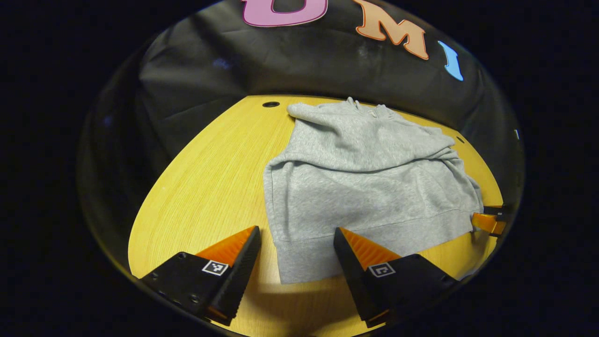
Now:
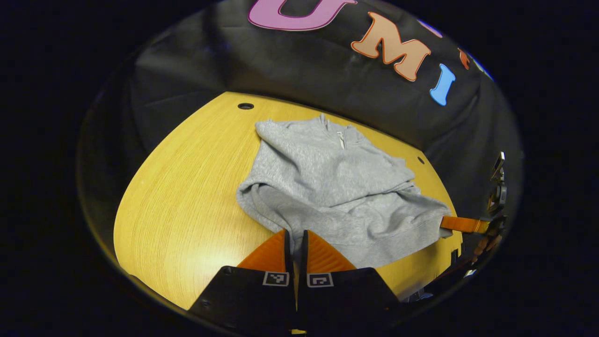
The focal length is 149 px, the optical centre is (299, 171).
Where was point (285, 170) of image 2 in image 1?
[324, 139]
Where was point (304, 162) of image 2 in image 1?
[342, 125]
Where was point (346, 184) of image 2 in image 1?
[390, 148]
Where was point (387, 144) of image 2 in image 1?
[418, 122]
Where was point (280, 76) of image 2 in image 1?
[300, 69]
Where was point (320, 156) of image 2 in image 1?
[358, 121]
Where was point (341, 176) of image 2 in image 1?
[383, 140]
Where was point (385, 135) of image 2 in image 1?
[414, 114]
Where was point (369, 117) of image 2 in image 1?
[394, 97]
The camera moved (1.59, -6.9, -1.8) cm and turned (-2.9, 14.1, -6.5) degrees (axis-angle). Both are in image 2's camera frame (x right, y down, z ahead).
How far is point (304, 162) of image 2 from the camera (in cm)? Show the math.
In image 1: (342, 125)
Lens distortion: too large to triangulate
Depth ≈ 24.7 cm
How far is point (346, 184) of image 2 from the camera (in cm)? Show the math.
In image 1: (390, 148)
Lens distortion: too large to triangulate
Depth ≈ 26.4 cm
